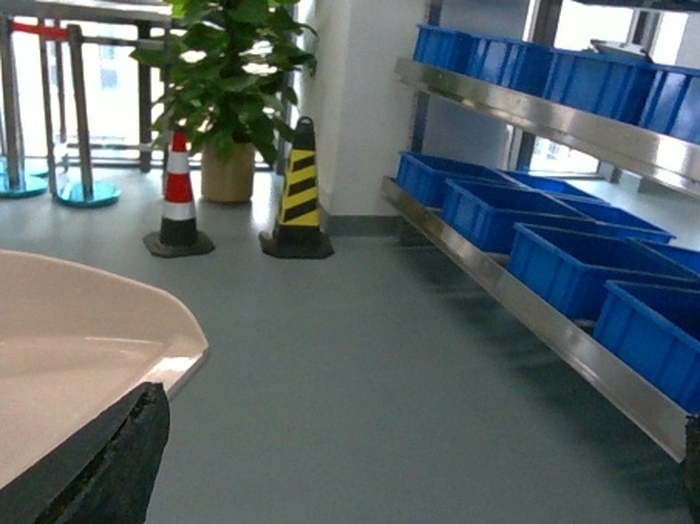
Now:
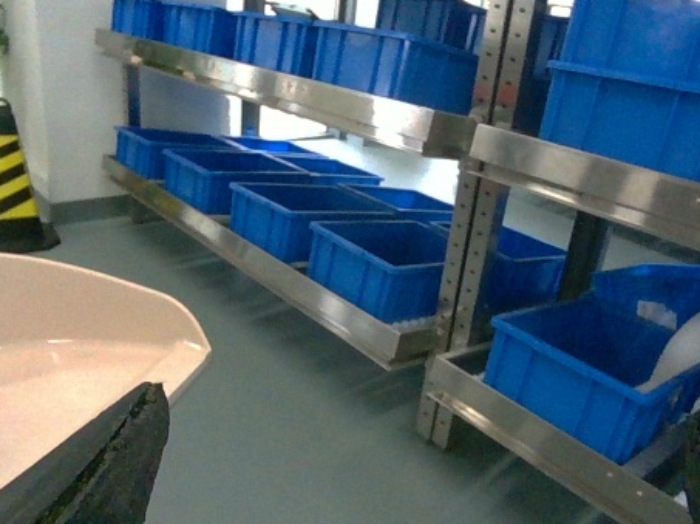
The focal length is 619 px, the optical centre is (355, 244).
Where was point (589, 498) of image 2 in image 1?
out of view
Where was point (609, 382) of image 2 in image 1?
out of view
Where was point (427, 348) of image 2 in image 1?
out of view
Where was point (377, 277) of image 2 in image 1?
[687, 358]
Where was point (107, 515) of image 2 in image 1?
on the gripper
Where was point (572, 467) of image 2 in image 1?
out of view
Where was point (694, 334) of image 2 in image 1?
out of view
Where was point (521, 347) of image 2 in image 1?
out of view
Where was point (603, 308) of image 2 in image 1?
out of view
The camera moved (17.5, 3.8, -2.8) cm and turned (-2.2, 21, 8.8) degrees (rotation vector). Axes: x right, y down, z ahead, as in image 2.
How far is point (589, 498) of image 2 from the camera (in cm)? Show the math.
Same point in image 1: out of view, so can't triangulate
Depth ≈ 120.1 cm
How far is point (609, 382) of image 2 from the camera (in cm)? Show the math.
Same point in image 1: out of view, so can't triangulate
Depth ≈ 116.7 cm
